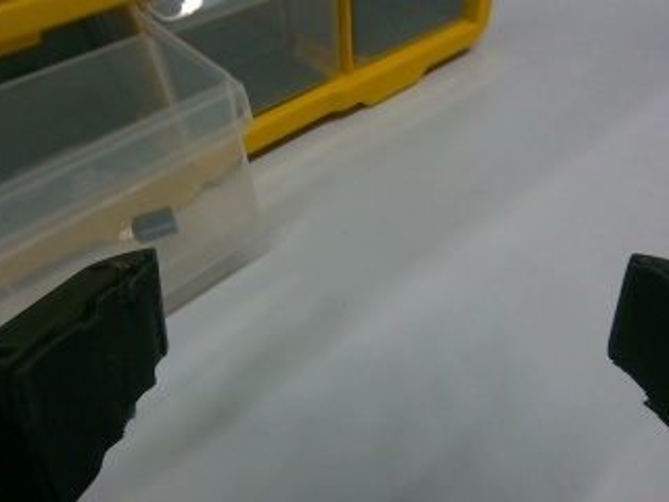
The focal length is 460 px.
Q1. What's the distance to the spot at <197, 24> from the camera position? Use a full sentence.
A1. In this image, the depth of the spot at <197, 24> is roughly 21.4 cm.

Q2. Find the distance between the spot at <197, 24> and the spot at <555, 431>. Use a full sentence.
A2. Taking depth into account, the spot at <197, 24> and the spot at <555, 431> are 23.6 cm apart.

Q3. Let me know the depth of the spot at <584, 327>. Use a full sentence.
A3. Relative to the camera, the spot at <584, 327> sits at a depth of 20.2 cm.

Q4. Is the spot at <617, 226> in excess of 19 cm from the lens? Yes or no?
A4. Yes

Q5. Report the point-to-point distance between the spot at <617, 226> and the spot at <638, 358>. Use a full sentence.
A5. distance from the spot at <617, 226> to the spot at <638, 358> is roughly 18.7 cm

